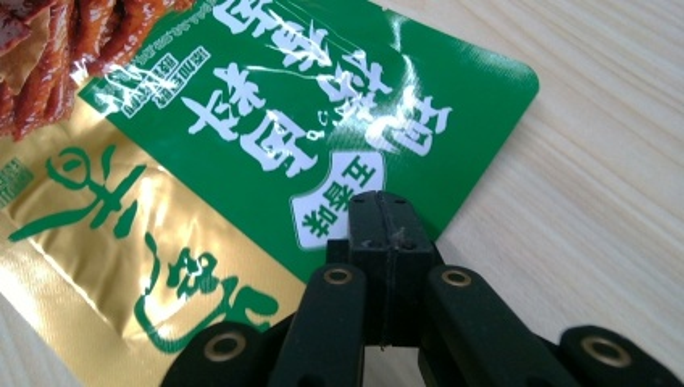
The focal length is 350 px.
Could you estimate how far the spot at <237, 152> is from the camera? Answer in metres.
0.14 m

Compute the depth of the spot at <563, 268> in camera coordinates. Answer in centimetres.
11 cm

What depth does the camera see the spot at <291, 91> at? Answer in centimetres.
14 cm

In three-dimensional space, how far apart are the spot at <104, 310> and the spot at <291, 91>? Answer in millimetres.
103 mm

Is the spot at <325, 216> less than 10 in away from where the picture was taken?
Yep

